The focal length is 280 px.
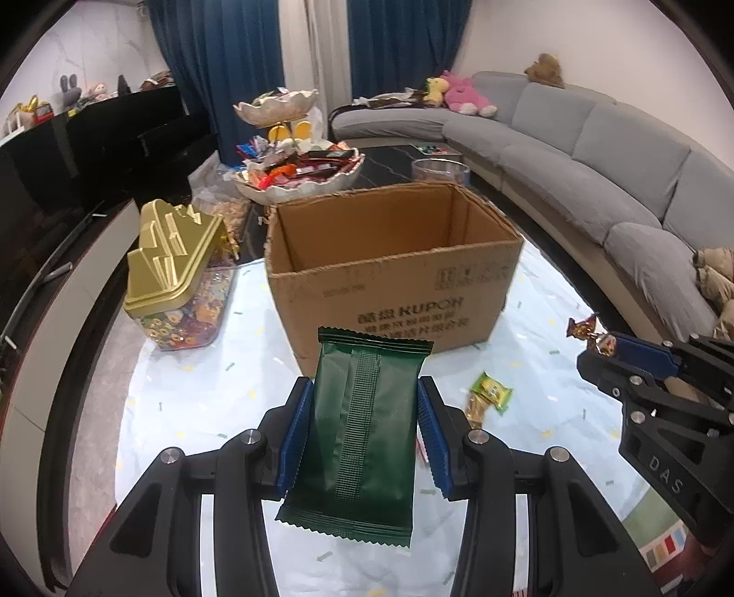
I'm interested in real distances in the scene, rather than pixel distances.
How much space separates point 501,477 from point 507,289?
24.9 centimetres

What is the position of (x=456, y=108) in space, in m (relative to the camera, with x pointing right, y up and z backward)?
(0.761, 1.666, -1.776)

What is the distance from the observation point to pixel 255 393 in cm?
30.5

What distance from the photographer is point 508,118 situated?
1.59 meters

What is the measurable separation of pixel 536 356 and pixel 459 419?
0.30m

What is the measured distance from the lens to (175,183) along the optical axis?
1538 mm

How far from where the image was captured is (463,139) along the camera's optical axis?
1.41 metres

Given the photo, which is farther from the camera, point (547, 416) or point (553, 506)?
point (547, 416)

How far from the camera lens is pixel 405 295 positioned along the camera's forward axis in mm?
243

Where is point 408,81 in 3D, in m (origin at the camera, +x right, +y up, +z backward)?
(0.429, 2.181, -1.990)

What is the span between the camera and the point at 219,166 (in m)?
0.56

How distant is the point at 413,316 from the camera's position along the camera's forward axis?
26.7cm

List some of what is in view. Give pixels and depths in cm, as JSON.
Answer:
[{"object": "gold-lidded candy jar", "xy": [177, 276], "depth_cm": 29.3}, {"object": "open cardboard box", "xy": [395, 280], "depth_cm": 22.8}, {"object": "dark green snack packet", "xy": [363, 432], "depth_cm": 10.6}]

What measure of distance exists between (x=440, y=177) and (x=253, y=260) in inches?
14.22

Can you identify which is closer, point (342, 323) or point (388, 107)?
point (342, 323)

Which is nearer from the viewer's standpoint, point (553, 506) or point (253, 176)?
point (553, 506)

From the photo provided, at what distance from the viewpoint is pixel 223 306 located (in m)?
0.40

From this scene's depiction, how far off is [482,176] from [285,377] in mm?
1567
